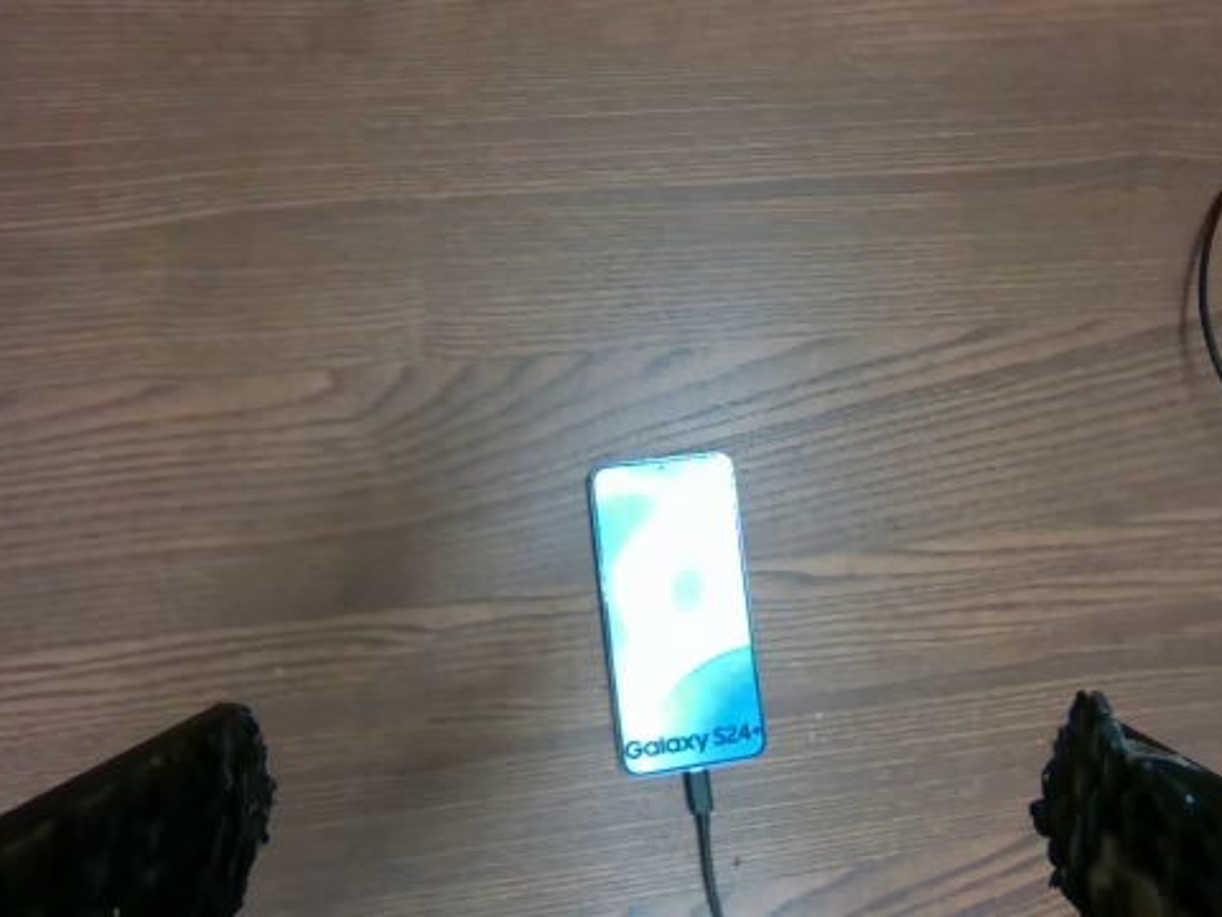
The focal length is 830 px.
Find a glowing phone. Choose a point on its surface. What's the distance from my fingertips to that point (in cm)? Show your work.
Where the fingertips would meet: pixel (663, 753), depth ≈ 9.5 cm
Glowing phone: pixel (675, 612), depth ≈ 42.5 cm
Ahead = object depth − fingertip depth = 42.5 − 9.5 = 33.0 cm
Right of the fingertips ≈ 0.3 cm
Down from the fingertips ≈ 4.5 cm
Distance = √(ahead² + right² + down²) = √(33.0² + 0.3² + 4.5²) = 33.3 cm
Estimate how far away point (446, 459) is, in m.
0.424
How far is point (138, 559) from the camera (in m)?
0.396
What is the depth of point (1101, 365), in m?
0.491
